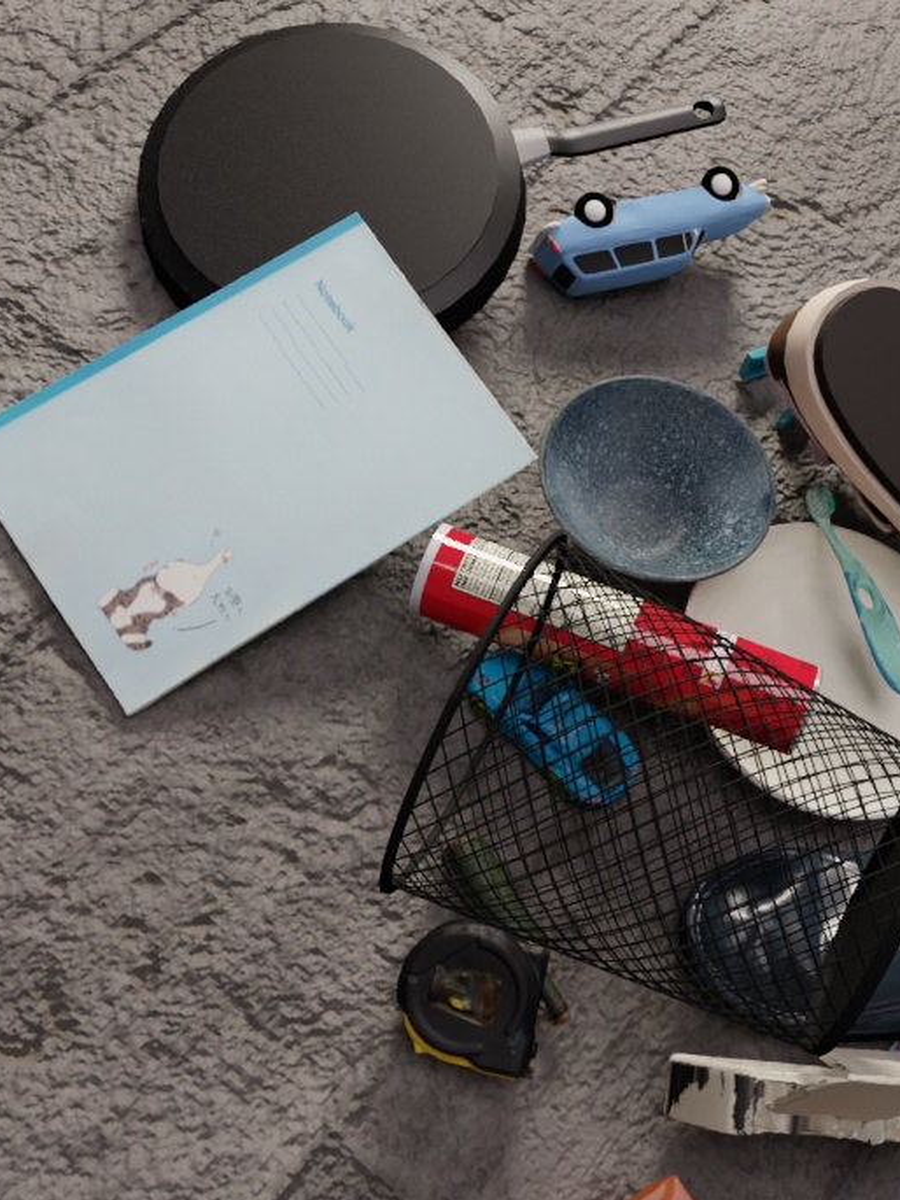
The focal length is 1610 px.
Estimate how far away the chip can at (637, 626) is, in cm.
84.8
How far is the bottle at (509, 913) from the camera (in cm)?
80.8
